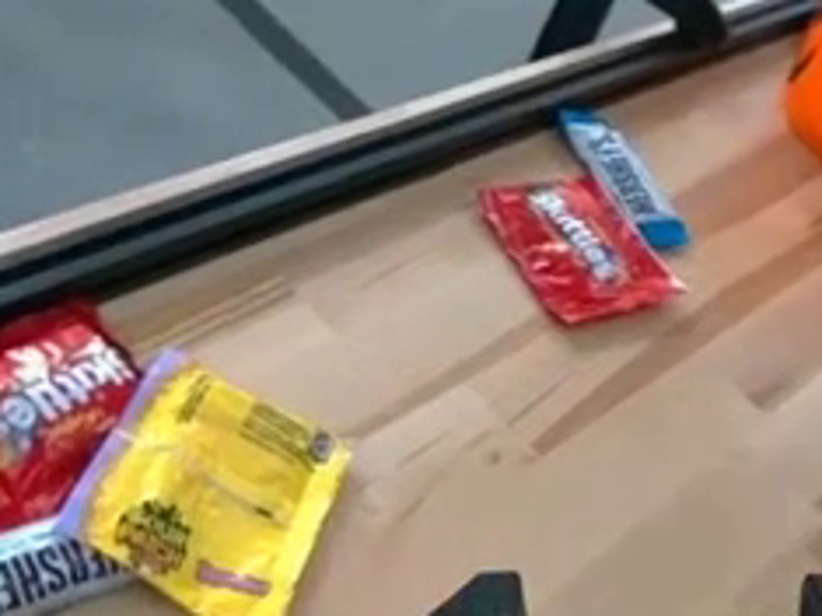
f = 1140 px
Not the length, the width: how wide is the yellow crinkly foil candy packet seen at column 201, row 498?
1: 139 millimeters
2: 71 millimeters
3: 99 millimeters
2
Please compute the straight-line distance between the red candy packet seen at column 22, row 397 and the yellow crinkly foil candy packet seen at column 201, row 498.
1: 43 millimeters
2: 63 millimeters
2
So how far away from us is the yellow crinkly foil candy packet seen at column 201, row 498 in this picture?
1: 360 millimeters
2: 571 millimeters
1
